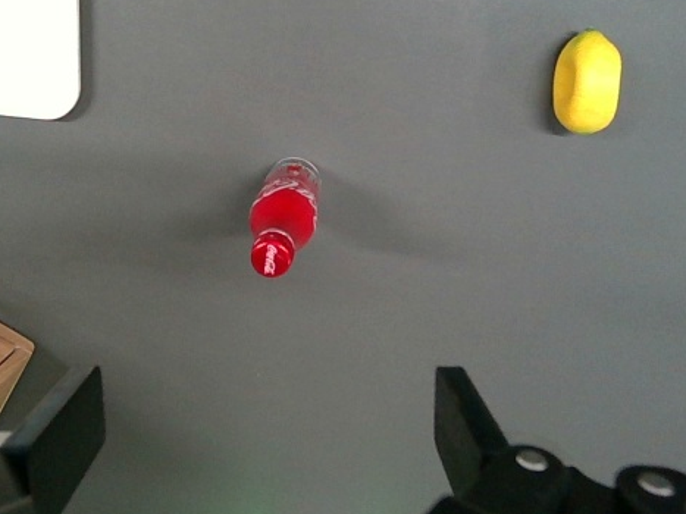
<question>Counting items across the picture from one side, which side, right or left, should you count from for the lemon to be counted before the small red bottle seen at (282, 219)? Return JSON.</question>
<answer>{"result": "right"}</answer>
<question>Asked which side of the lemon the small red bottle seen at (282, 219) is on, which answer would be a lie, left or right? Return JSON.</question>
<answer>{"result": "right"}</answer>
